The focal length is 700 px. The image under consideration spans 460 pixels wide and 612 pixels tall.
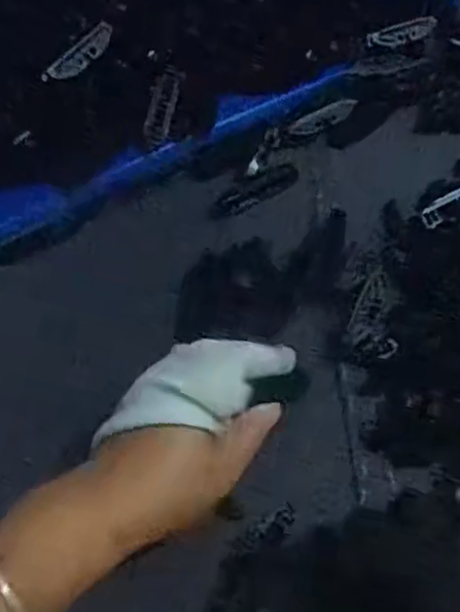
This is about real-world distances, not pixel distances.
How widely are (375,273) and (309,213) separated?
0.103m

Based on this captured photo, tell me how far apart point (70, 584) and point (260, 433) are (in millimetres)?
122

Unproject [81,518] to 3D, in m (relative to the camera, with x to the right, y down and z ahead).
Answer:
(-0.066, 0.095, 0.314)

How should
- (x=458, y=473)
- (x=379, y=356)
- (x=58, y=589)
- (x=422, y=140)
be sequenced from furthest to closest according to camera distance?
(x=422, y=140) > (x=379, y=356) > (x=458, y=473) > (x=58, y=589)

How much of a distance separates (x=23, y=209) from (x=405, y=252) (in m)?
0.310

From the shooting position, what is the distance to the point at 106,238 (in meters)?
0.590

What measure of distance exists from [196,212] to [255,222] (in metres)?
0.052

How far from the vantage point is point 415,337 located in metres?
0.453

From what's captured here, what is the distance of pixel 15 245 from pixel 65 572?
0.327 m

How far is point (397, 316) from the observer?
469 mm

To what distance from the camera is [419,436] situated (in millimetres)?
400

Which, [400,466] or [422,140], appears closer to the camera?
[400,466]

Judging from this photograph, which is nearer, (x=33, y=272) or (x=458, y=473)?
(x=458, y=473)

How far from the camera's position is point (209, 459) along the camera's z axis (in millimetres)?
344

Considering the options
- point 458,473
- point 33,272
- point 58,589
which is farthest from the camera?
point 33,272

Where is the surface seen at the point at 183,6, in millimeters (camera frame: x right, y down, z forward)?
(-44, -292, 697)

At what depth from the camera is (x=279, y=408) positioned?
0.389 metres

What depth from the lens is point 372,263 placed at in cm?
50.8

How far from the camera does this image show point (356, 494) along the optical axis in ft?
1.277

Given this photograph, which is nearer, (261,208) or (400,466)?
(400,466)

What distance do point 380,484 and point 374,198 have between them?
269 mm

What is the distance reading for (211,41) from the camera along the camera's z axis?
72.0cm

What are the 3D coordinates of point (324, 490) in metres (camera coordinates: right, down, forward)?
(0.054, 0.106, 0.395)
